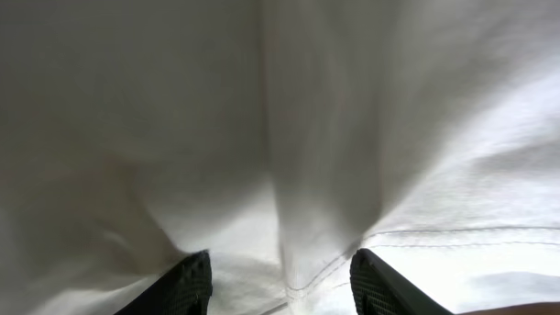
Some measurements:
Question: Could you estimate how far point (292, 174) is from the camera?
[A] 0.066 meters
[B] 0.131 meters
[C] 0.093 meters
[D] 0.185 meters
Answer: [C] 0.093 meters

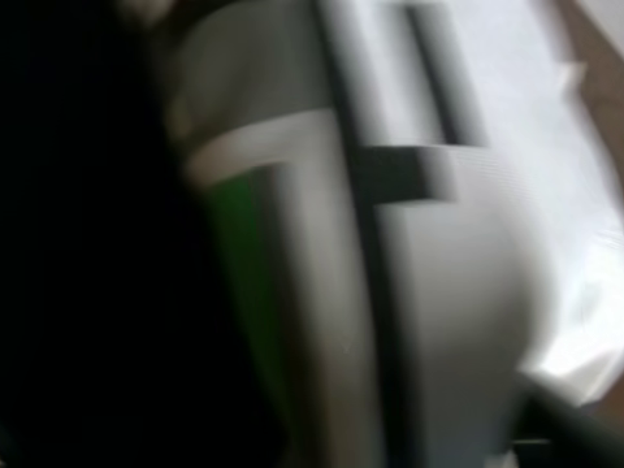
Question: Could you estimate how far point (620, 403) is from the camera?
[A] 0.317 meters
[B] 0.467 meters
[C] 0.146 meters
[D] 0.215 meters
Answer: [B] 0.467 meters

